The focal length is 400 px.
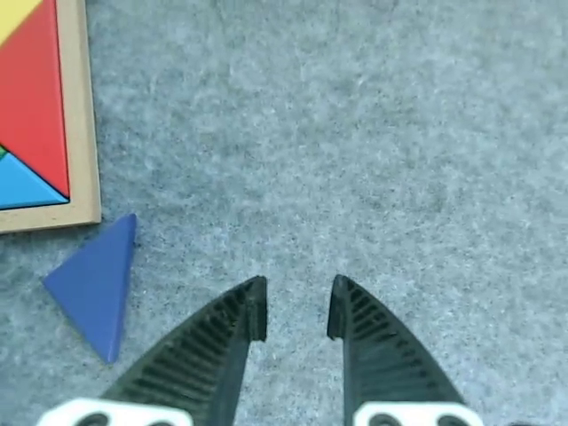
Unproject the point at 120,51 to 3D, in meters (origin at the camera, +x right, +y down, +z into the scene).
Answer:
(-0.083, -0.078, 0.193)

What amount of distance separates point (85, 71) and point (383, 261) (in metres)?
0.16

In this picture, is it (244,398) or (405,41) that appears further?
(405,41)

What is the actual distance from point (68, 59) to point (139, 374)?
0.522ft

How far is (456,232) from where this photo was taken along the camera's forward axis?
19.0cm

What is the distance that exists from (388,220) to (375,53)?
0.08 metres

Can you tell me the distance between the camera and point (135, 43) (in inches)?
7.61

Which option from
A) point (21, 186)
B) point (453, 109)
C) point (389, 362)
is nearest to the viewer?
point (389, 362)

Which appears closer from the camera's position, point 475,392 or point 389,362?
point 389,362

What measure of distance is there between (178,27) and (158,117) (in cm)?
4.6

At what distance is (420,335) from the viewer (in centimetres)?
18.7

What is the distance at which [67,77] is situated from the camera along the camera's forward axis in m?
0.18

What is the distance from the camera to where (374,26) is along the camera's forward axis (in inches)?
7.85

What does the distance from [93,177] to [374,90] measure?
0.14 m

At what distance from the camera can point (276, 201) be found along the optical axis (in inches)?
7.43

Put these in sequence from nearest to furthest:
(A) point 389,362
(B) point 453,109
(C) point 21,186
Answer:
(A) point 389,362 < (C) point 21,186 < (B) point 453,109

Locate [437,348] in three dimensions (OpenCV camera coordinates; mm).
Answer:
(67, 62, 186)

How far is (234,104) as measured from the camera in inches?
7.58

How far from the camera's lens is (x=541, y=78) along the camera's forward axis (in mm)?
202

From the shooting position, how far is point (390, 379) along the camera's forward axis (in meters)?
0.09

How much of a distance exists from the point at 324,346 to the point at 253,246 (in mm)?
56

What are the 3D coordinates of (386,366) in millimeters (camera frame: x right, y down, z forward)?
(20, 34, 88)
